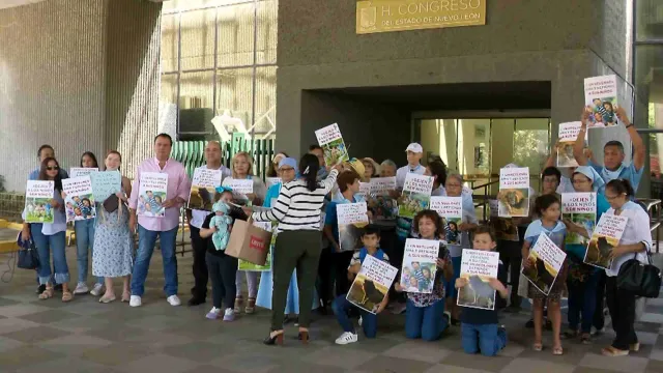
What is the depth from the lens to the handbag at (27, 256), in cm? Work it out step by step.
Opposite edges: (29, 240), (29, 269)
Physical span across the view: about 34.6 cm
Apparent span = 269 - 240 = 29 px
Focal length: about 680 px
Distance = focal length * physical span / apparent span = 680 * 34.6 / 29 = 811.3 cm
